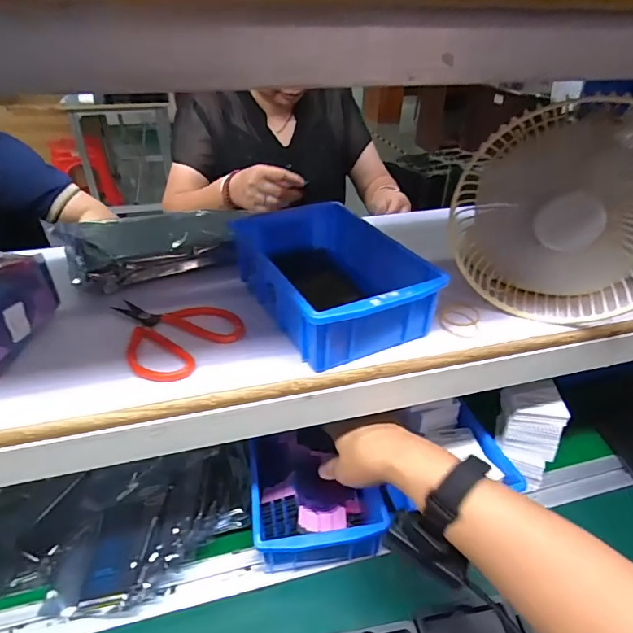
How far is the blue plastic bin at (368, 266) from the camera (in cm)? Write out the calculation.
Edges: (241, 277), (448, 277)
Actual size: about 20.1 cm
Size in the image = 448 - 241 = 207 px
Focal length: about 460 px
Distance from the camera = focal length * actual size / size in the image = 460 * 20.1 / 207 = 44.7 cm
